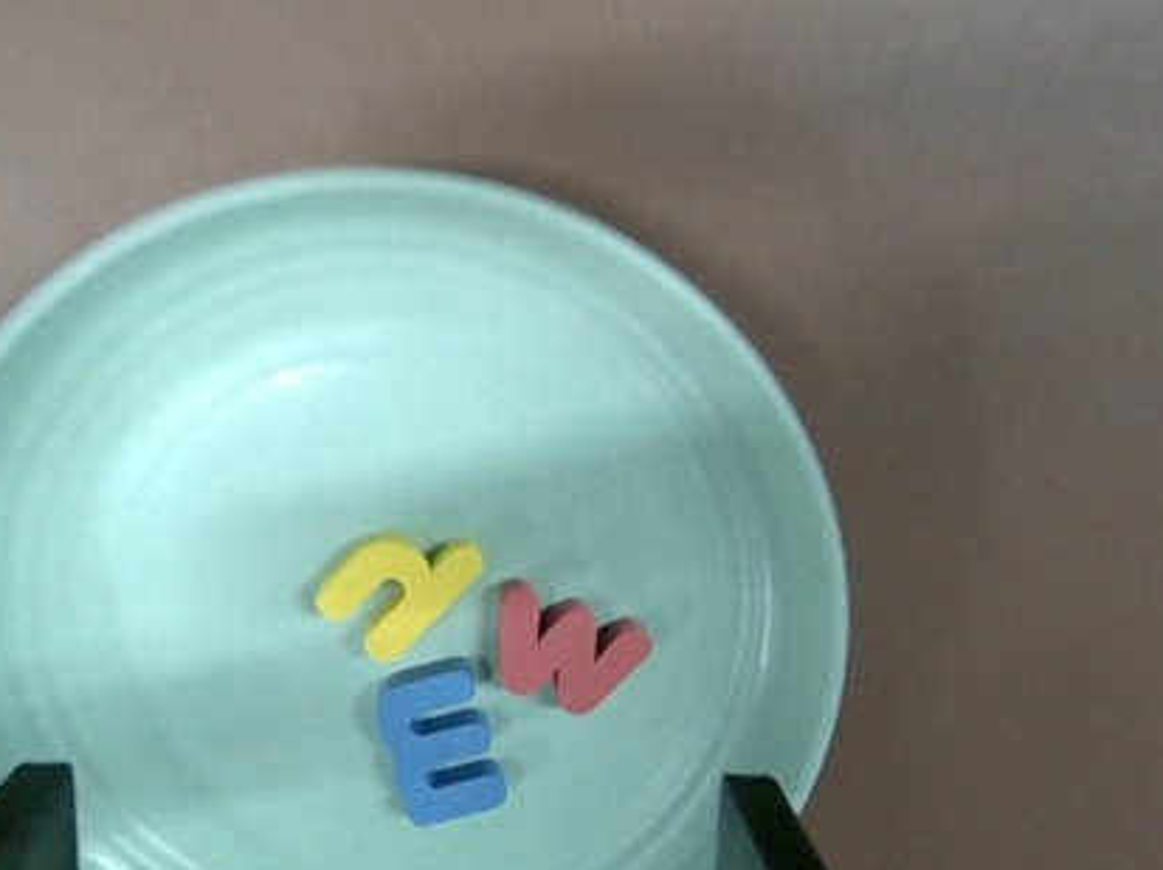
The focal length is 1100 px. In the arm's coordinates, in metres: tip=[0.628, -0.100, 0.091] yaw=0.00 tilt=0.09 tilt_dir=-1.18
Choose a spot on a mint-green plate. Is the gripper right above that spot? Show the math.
Mint-green plate: at (299, 367)
Going straight down, the gripper lands at: (409, 631)
Offset right in the image ≈ -0.022 m
Offset up in the image ≈ 0.060 m
Image right, in the arm's axes = (cos(yaw), sin(yaw)) = (cos(0.00), sin(0.00)) = (1.000, 0.000)
Image up, in the arm's axes = (-sin(yaw), cos(yaw)) = (0.000, 1.000)
Move = offset right * image right + offset up * image up = -0.022 * (1.000, 0.000) + 0.060 * (0.000, 1.000) = (-0.022, 0.060) m
New position = tip + move = (0.628, -0.100) + (-0.022, 0.060) = (0.606, -0.040) m
Length of the move = sqrt((-0.022)^2 + 0.060^2) = 0.064 m
Lined up (within 0.02 m)? 0.064 >= 0.02, so no
